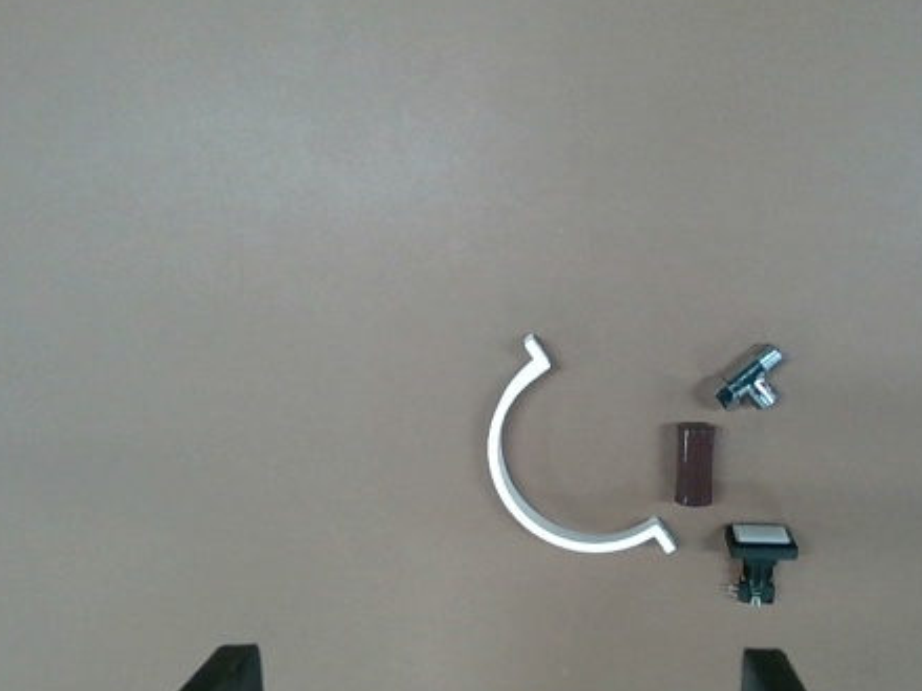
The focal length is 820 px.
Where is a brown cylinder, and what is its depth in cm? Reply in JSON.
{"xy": [694, 435], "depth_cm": 61.2}
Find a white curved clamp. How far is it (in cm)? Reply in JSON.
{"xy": [561, 536], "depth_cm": 63.7}
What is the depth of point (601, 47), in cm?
59.4
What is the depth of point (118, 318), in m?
0.648
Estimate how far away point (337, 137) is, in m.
0.615
